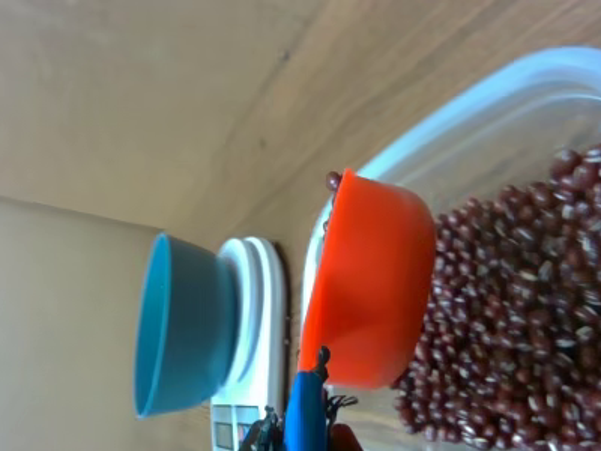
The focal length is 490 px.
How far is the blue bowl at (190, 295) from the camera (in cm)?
40.9
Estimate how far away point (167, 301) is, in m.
0.37
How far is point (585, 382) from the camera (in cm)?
15.0
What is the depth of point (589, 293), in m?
0.15
